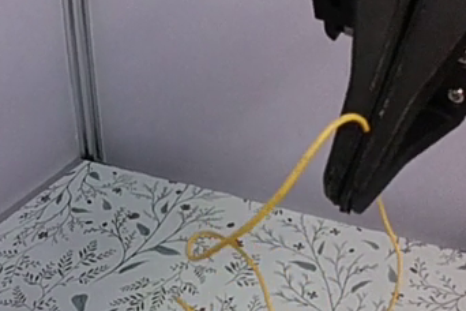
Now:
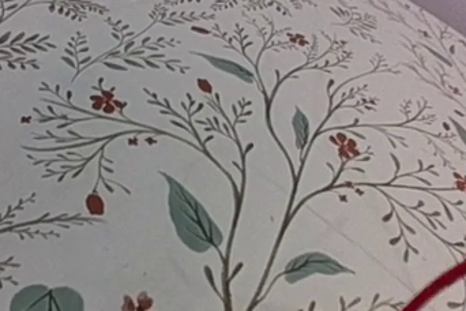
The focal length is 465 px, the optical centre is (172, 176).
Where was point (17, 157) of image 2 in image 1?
out of view
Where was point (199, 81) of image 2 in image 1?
out of view
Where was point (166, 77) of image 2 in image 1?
out of view
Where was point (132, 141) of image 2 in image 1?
out of view
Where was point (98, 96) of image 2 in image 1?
out of view
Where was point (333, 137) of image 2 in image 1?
out of view
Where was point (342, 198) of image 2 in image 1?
out of view
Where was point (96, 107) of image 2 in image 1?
out of view
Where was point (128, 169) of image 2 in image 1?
out of view
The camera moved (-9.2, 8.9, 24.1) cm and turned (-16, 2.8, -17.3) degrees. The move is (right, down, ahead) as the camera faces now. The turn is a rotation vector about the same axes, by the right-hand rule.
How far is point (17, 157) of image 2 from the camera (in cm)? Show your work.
Same point in image 1: out of view, so can't triangulate
Estimated depth: about 14.9 cm
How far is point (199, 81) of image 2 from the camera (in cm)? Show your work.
Same point in image 1: out of view, so can't triangulate
Estimated depth: about 20.3 cm
